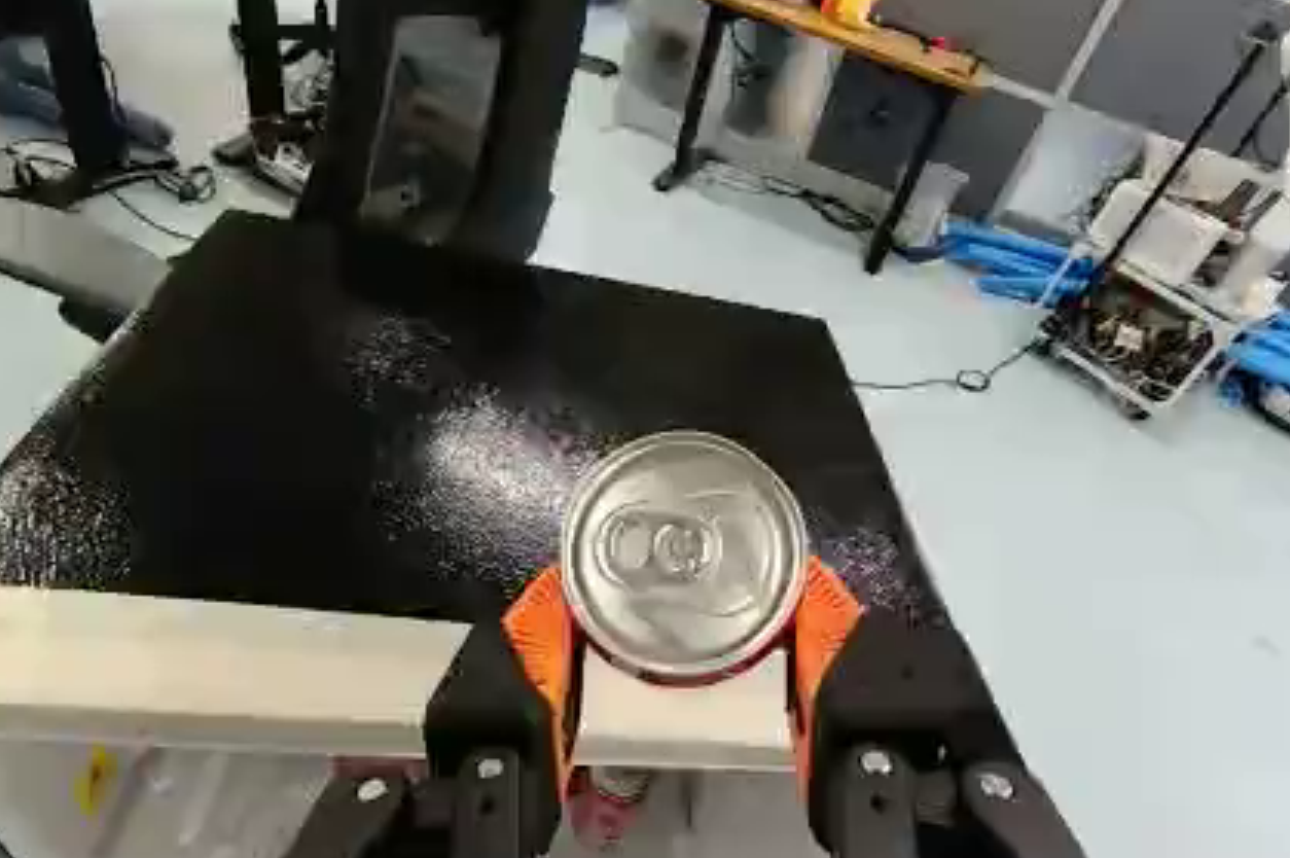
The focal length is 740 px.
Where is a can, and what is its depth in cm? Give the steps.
Position in the image: (686, 532)
Edges: (685, 433), (685, 683)
Apparent span = 683 − 433 = 250 px
True span ≈ 5.9 cm
Distance from the camera = focal length × true span ÷ apparent span = 740 × 5.9 ÷ 250 = 17.5 cm
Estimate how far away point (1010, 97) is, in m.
2.763
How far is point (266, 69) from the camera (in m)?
2.118
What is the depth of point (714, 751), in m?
0.320
